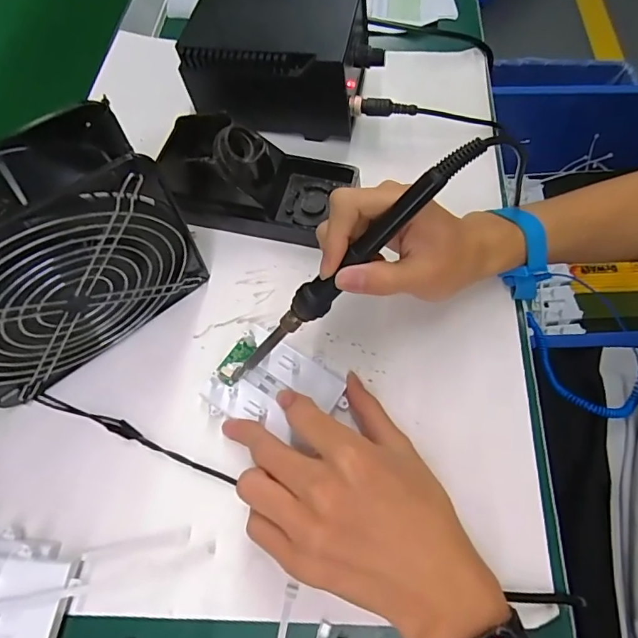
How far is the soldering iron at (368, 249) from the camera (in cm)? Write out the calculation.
Edge pixels: (227, 378), (526, 161)
Actual size across the view ≈ 22.0 cm
Size in the image = √((526 − 227)² + (378 − 161)²) = 369 px
Focal length ≈ 470 px
Depth = focal length × actual size ÷ size in the image = 470 × 22.0 ÷ 369 = 28.0 cm
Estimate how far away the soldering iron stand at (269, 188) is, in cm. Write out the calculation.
Edge pixels: (161, 150), (325, 217)
Actual size across the view ≈ 14.0 cm
Size in the image = √((325 − 161)² + (217 − 150)²) = 177 px
Depth = focal length × actual size ÷ size in the image = 470 × 14.0 ÷ 177 = 37.2 cm
